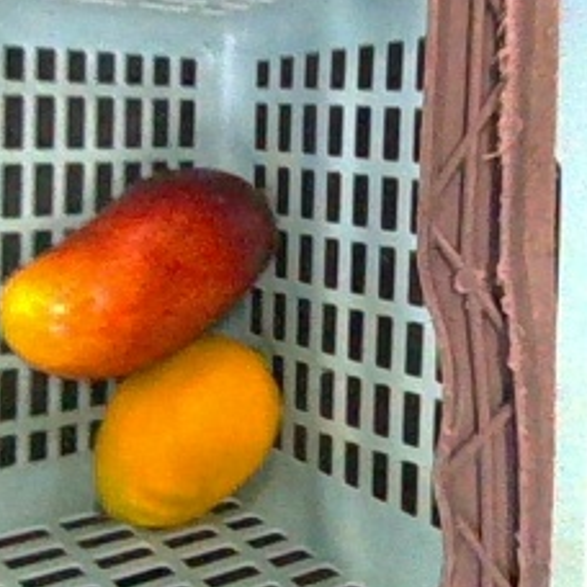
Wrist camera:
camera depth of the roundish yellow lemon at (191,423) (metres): 0.40
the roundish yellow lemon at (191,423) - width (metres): 0.08
